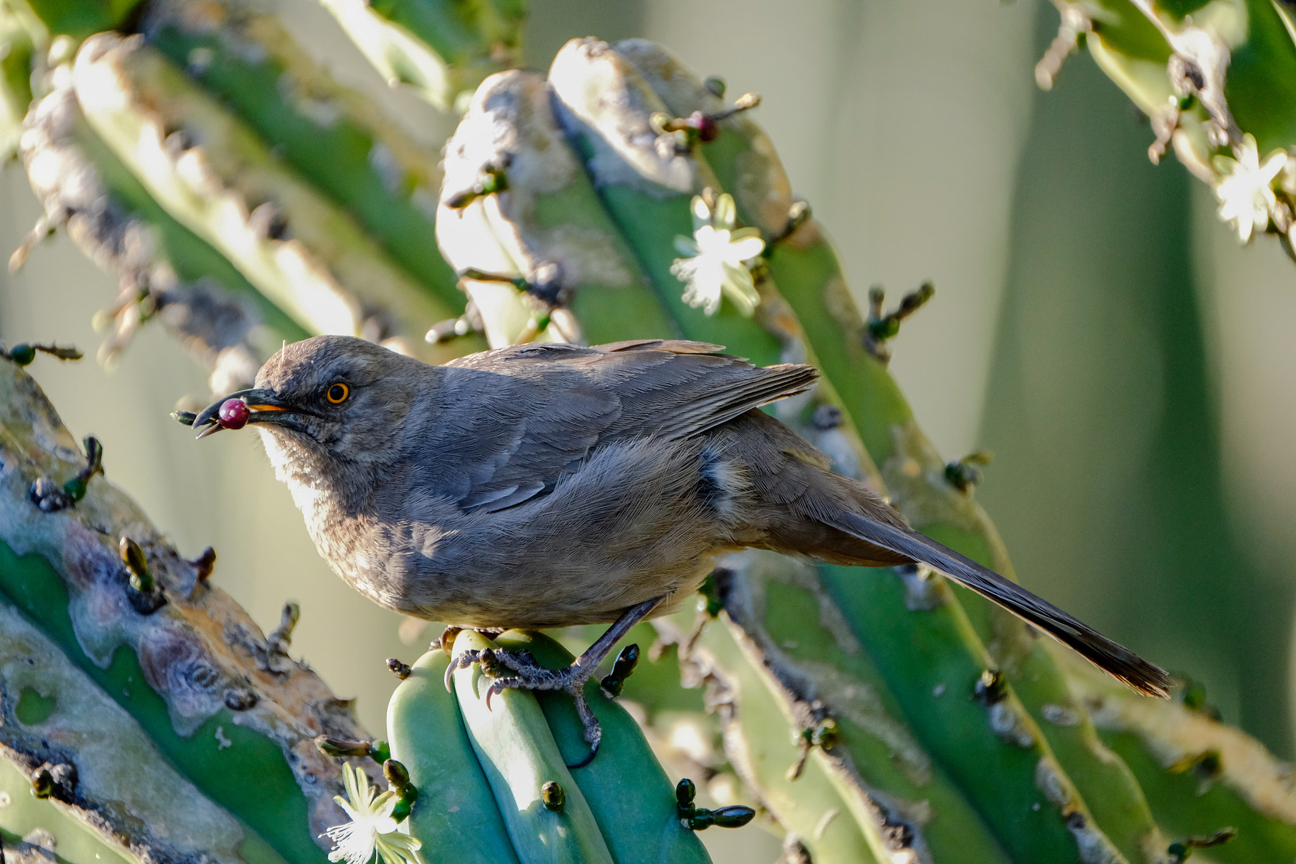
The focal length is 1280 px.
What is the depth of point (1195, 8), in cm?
32.1
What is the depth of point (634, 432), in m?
0.331
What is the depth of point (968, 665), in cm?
34.1
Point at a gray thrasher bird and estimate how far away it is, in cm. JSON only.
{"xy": [574, 491], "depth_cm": 31.6}
